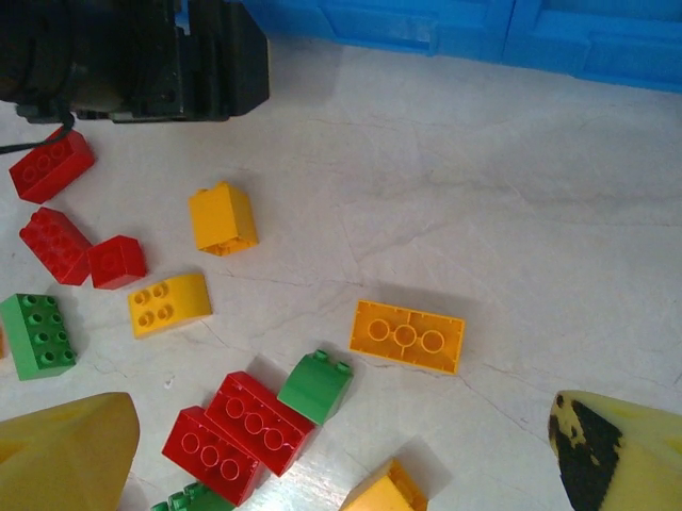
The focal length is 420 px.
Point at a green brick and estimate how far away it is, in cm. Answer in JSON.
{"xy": [36, 335], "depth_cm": 30.7}
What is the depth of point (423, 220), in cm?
27.3
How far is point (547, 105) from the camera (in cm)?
26.4
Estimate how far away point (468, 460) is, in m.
0.246
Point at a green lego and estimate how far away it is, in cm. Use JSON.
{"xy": [315, 388], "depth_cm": 24.8}
